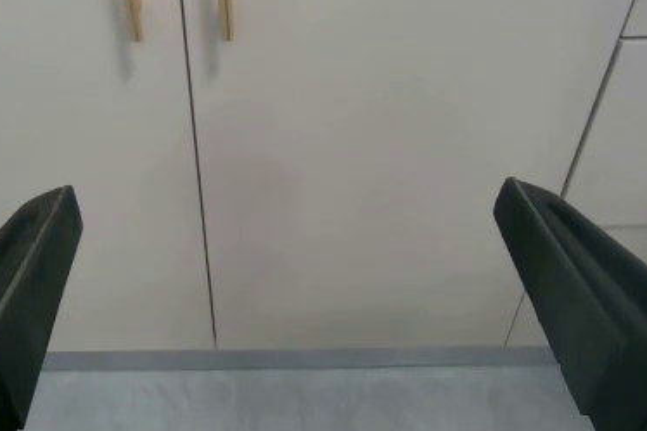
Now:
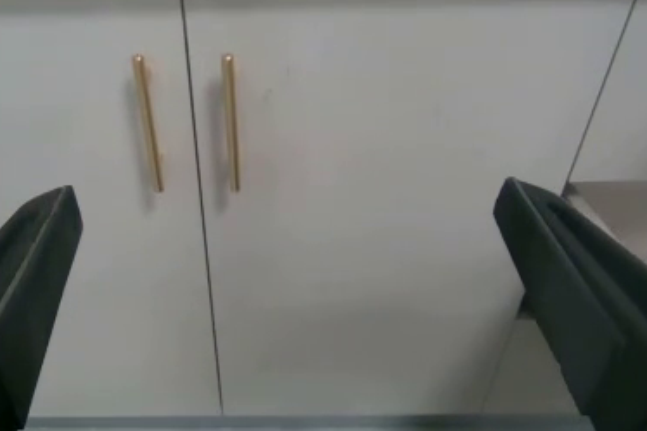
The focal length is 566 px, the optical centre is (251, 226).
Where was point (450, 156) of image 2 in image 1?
[479, 1]
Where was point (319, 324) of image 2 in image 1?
[324, 229]
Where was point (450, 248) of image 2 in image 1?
[476, 127]
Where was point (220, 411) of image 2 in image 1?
[214, 344]
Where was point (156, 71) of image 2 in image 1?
out of view
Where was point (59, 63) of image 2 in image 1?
out of view
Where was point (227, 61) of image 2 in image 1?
out of view
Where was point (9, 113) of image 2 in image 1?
out of view
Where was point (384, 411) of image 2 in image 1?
[397, 341]
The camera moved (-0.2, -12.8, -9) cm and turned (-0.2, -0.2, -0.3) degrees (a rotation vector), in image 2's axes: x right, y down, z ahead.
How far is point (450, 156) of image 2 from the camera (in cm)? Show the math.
In image 1: (479, 1)
Lens distortion: small
With the camera's turn undone = (479, 1) rotated by (0.2, 0.2, 0.3) degrees = (483, 0)
Shift in y = 0 - 156 = -156 px
Pixels from centre = 0 - 226 = -226 px
Depth = (focal length × move down - pixels from centre × move ahead) / shift = (566 × (-12.8) - (-226) × (-9)) / (-156) = (-7244.8 - 2034) / (-156) = -9278.8 / (-156) = 59.5 cm
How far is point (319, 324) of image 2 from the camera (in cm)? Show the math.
In image 1: (324, 229)
Lens distortion: small
With the camera's turn undone = (324, 229) rotated by (0.2, 0.2, 0.3) degrees = (326, 227)
Shift in y = 227 - 324 = -97 px
Pixels from centre = 227 - 226 = 1 px
Depth = (focal length × move down - pixels from centre × move ahead) / shift = (566 × (-12.8) - 1 × (-9)) / (-97) = (-7244.8 - (-9)) / (-97) = -7235.8 / (-97) = 74.6 cm
